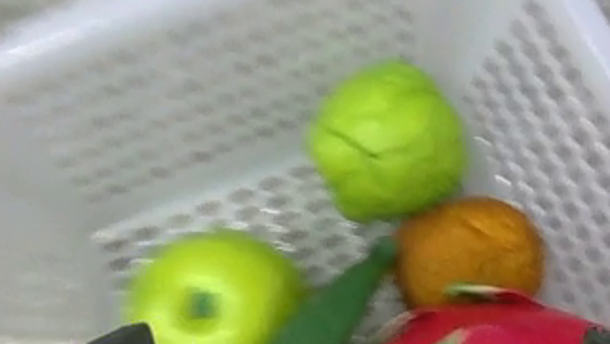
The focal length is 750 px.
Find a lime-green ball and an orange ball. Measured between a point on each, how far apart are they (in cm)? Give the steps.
Lime-green ball: pixel (388, 139), depth ≈ 30.0 cm
Orange ball: pixel (470, 249), depth ≈ 30.9 cm
Difference across the image ≈ 5.5 cm
Depth difference = 30.9 − 30.0 = 0.9 cm
Total distance = √(difference across the image² + depth difference²) = √(5.5² + 0.9²) = 5.6 cm
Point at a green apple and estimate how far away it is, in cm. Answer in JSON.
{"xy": [213, 306], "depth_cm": 27.4}
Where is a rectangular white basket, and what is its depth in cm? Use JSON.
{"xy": [603, 50], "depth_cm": 27.7}
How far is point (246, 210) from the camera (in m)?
0.363
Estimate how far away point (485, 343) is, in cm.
25.3
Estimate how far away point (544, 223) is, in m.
0.340
